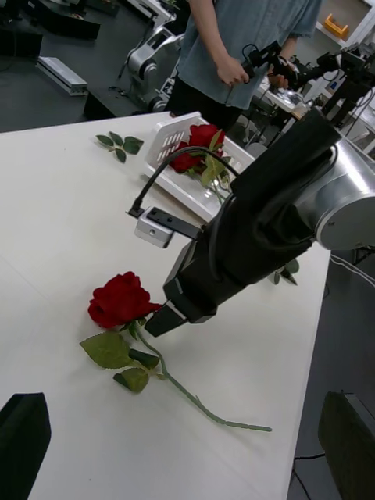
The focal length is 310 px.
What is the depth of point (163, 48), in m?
1.929
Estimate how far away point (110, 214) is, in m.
0.576
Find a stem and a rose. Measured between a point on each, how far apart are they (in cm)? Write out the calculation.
Stem: pixel (194, 400), depth ≈ 41.0 cm
Rose: pixel (121, 299), depth ≈ 39.6 cm
Difference across the image ≈ 16.8 cm
Depth difference = 41.0 − 39.6 = 1.4 cm
Straight-line distance = √(difference across the image² + depth difference²) = √(16.8² + 1.4²) = 16.9 cm
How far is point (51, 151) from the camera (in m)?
0.613
